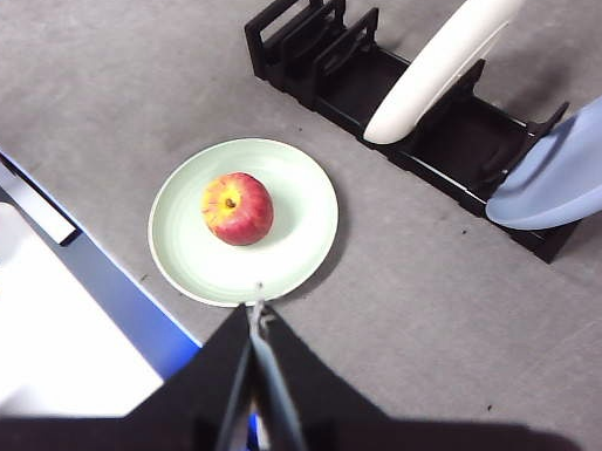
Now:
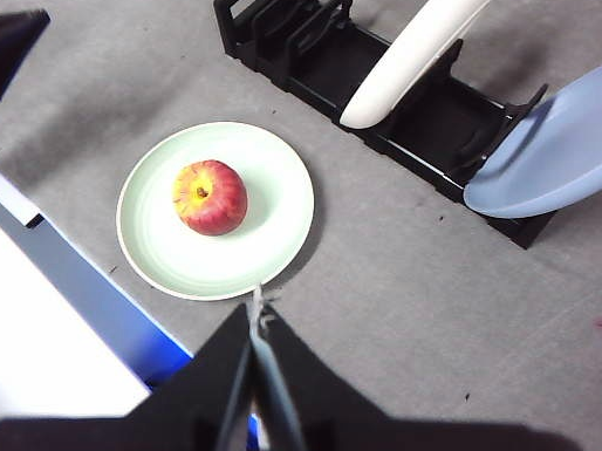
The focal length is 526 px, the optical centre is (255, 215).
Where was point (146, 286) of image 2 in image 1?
[175, 293]
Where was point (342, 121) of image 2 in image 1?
[365, 137]
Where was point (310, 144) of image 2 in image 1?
[336, 160]
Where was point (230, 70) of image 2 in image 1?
[258, 91]
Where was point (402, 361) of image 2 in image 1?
[424, 371]
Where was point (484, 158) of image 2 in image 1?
[505, 173]
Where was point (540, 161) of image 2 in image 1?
[562, 176]
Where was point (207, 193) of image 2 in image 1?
[235, 204]
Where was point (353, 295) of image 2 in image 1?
[375, 306]
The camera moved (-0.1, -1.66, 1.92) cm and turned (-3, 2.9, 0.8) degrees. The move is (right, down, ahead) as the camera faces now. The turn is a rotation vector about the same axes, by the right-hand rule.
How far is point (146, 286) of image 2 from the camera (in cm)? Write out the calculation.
In image 1: (175, 293)
Lens distortion: small
With the camera's turn undone = (175, 293) rotated by (3, -2.9, -0.8) degrees = (149, 267)
Disparity in y = 267 - 286 = -19 px
Pixels from centre = 267 - 215 = 52 px
Depth = (focal length * move down - pixels from centre * move ahead) / disparity = (526 * (-1.66) - 52 * 1.92) / (-19) = (-873.16 - 99.84) / (-19) = -973 / (-19) = 51.2 cm
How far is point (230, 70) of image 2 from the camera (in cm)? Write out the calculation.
In image 1: (258, 91)
Lens distortion: small
With the camera's turn undone = (258, 91) rotated by (3, -2.9, -0.8) degrees = (229, 62)
Disparity in y = 62 - 70 = -8 px, too small to triangulate
Depth by eye ~ 62.5 cm
